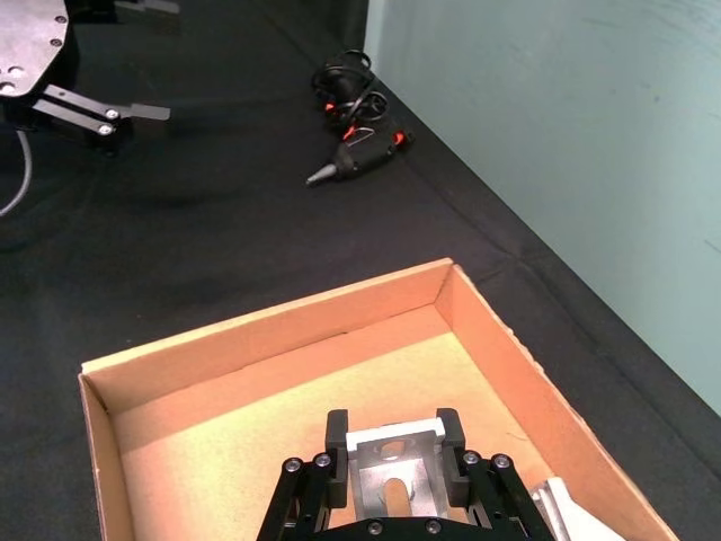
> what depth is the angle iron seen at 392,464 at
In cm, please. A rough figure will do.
I'd say 15 cm.
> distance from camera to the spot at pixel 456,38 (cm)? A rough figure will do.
I'd say 76 cm.
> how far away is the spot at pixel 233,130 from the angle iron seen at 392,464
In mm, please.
Somewhere around 324 mm.
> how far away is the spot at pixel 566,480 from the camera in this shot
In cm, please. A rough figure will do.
Roughly 23 cm from the viewpoint.
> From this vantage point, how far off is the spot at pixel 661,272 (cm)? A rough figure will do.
Estimated at 55 cm.
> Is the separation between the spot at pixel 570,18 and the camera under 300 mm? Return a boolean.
False
